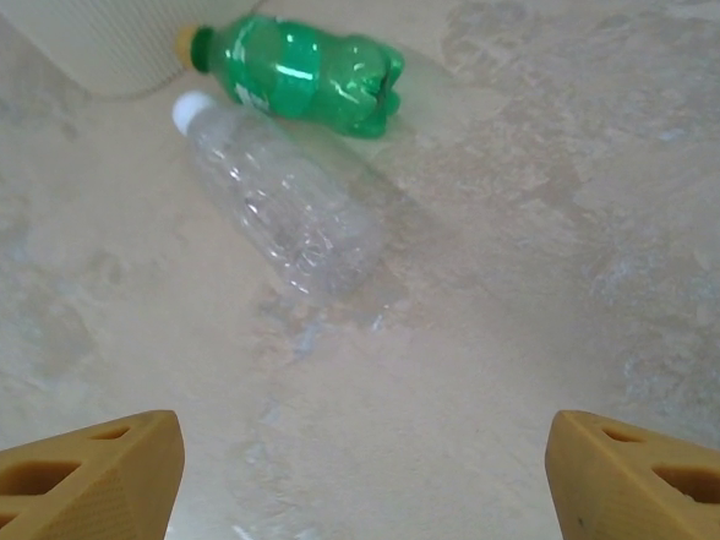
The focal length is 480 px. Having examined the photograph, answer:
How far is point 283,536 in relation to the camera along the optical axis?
24.8 centimetres

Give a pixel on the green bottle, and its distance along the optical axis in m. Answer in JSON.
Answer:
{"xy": [305, 85], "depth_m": 0.298}

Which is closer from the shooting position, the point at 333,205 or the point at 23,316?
the point at 333,205

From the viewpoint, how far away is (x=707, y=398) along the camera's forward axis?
9.47 inches

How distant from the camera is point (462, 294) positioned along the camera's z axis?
0.279 metres

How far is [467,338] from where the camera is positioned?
270 mm

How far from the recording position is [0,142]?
1.248 feet

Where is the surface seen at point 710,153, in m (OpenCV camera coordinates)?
(0.212, -0.070, 0.286)

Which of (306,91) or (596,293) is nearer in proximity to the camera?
(596,293)

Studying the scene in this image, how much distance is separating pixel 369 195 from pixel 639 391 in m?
0.188

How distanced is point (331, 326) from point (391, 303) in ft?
0.124

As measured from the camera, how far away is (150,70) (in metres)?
0.356

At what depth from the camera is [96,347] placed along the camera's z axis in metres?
0.303

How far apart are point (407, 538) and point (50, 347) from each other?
246 mm

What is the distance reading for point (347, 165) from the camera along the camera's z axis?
32.2 cm

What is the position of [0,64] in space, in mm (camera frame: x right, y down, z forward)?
(-315, -180, 415)

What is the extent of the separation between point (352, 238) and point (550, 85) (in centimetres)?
18.4
